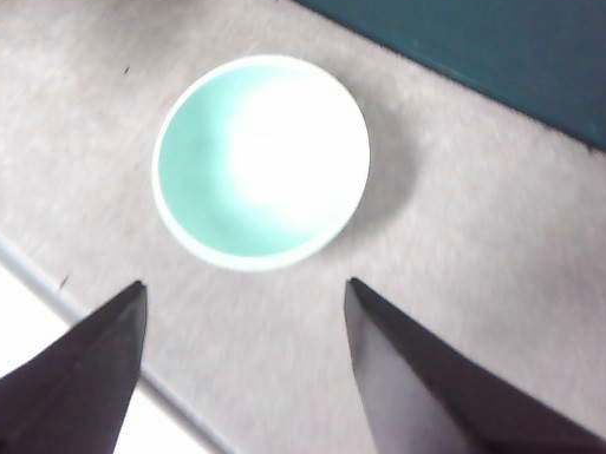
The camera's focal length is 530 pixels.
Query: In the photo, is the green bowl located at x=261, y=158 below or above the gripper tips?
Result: above
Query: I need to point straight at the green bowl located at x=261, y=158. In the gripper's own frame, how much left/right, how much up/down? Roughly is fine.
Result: 1 centimeter right / 5 centimeters down
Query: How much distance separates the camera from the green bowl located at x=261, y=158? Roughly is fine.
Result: 35 centimeters
